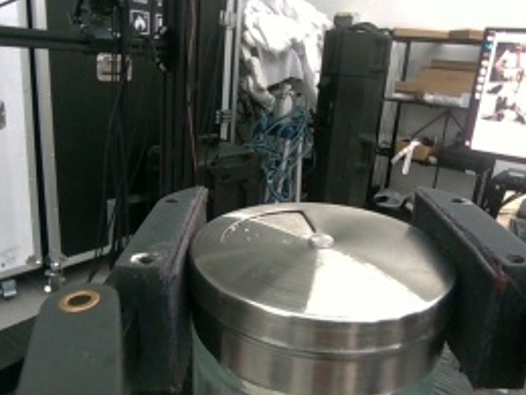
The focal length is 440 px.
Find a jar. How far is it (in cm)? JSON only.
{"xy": [320, 280], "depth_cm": 7.5}
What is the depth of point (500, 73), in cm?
121.8
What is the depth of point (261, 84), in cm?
250.8
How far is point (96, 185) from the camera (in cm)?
186.4
